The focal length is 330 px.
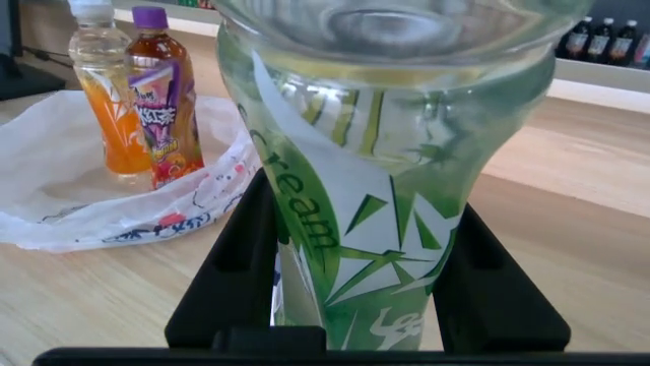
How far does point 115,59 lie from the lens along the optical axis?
37.2 cm

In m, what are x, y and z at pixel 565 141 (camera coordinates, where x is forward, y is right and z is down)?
(0.453, 0.333, -0.062)

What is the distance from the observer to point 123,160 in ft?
1.422

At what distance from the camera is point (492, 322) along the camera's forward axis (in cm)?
6.8

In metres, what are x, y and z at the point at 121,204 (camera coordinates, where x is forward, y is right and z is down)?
(0.330, -0.200, 0.018)

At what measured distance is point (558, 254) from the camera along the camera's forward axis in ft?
1.287

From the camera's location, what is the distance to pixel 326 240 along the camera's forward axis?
0.082 metres

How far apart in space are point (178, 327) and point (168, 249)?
0.323 meters

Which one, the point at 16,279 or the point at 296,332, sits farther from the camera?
the point at 16,279

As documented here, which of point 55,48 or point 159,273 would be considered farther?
point 55,48

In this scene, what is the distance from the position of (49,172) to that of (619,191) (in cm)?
74.7

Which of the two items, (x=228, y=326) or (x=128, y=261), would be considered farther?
(x=128, y=261)

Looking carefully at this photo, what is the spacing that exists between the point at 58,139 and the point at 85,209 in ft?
0.581

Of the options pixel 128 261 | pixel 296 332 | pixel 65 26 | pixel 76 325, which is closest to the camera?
pixel 296 332

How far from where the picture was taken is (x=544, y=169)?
1.587 ft

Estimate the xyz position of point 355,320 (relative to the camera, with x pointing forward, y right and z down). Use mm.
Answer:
(95, 9, 38)

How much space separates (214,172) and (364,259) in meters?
0.331

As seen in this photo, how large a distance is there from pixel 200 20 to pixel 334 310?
1.915ft

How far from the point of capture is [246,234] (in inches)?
3.65

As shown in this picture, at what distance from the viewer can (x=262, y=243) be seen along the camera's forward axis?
3.52 inches

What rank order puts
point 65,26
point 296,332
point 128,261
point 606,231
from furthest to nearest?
point 65,26 > point 606,231 > point 128,261 > point 296,332

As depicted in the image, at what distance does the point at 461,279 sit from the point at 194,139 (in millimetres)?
380

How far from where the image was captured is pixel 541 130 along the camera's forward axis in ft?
1.508
